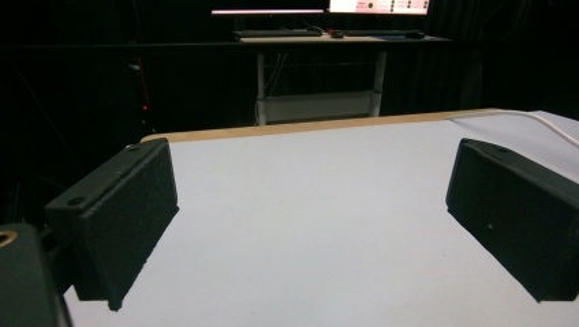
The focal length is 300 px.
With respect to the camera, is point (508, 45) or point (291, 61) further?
point (291, 61)

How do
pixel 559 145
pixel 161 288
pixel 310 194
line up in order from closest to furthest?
pixel 161 288, pixel 310 194, pixel 559 145

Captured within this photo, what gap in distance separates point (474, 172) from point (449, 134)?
501 mm

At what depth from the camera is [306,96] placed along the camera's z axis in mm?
1884

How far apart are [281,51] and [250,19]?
777 millimetres

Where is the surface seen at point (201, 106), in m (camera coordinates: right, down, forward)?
(-0.592, -0.382, 1.988)

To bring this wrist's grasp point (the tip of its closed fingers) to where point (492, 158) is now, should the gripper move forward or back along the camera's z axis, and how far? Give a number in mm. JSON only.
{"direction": "back", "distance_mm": 44}

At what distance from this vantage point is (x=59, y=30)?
106.9 centimetres

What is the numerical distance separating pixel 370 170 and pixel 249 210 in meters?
0.174

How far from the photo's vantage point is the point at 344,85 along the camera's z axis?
2092 mm

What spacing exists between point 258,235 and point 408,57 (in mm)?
2310

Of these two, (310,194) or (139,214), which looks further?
(310,194)

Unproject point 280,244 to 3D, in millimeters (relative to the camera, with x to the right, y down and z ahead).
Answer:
(-8, 72, 264)

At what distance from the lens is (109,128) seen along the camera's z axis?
137.3 centimetres

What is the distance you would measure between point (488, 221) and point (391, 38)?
4.976 feet

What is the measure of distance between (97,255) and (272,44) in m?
1.121

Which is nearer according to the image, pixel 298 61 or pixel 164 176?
pixel 164 176

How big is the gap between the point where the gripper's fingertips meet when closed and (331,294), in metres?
0.142

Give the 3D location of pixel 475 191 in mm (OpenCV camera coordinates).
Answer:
(45, 7, 71)

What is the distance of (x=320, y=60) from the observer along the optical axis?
201.2 centimetres

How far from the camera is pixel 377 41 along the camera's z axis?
4.029 feet

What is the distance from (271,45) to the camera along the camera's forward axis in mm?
1090

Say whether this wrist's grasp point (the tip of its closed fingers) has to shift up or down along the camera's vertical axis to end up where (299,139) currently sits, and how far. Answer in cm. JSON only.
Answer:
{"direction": "up", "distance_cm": 4.2}

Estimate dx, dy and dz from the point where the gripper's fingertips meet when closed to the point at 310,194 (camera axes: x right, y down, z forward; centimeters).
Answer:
(1.4, 3.3, 22.7)

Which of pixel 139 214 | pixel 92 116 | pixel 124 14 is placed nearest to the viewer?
pixel 139 214

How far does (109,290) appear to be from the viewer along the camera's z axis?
0.073 meters

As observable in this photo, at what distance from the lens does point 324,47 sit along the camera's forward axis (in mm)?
1162
